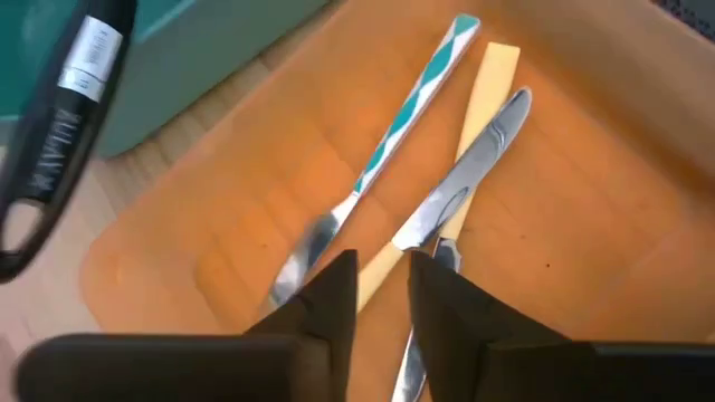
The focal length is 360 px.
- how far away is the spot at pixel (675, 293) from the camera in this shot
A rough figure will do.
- It's 17 centimeters away.
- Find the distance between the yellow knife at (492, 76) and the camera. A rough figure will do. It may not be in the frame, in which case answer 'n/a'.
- It's 19 centimeters away.
